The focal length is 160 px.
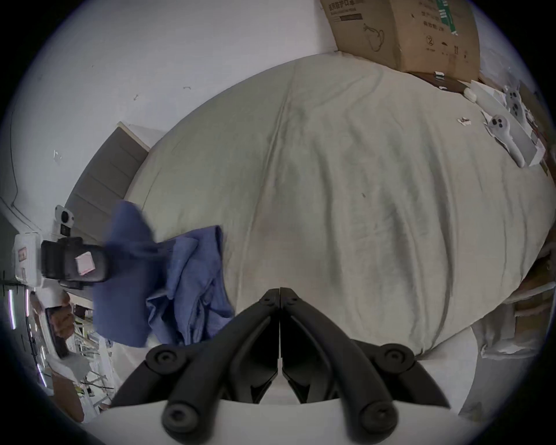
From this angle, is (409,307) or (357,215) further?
(357,215)

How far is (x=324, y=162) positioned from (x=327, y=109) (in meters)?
0.152

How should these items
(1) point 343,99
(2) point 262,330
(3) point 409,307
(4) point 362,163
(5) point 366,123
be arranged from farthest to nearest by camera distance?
(1) point 343,99
(5) point 366,123
(4) point 362,163
(3) point 409,307
(2) point 262,330

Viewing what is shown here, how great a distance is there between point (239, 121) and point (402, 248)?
1.456ft

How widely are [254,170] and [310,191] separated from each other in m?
0.109

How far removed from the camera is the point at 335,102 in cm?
26.6

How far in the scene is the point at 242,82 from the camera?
683mm

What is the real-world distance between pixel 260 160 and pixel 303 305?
0.236 m

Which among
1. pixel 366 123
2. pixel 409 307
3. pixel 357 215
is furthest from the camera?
pixel 366 123

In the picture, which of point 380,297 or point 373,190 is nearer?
point 380,297

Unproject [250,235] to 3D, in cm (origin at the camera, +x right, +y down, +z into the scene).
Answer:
(-3.4, 1.6, 20.0)

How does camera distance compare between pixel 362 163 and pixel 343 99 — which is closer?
pixel 362 163

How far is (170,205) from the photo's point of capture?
0.330 m

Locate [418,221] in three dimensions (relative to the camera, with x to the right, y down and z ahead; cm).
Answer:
(14.5, -0.2, 12.9)

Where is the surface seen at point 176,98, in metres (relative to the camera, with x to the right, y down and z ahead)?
(-0.658, -0.809, 0.727)

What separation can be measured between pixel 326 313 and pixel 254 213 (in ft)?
0.475

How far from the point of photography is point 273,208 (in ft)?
0.673

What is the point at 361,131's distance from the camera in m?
0.208

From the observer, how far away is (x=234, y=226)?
218 mm

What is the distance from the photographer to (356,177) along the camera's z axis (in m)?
0.179

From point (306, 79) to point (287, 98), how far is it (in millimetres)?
148

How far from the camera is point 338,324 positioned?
121 mm

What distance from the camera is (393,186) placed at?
0.156m
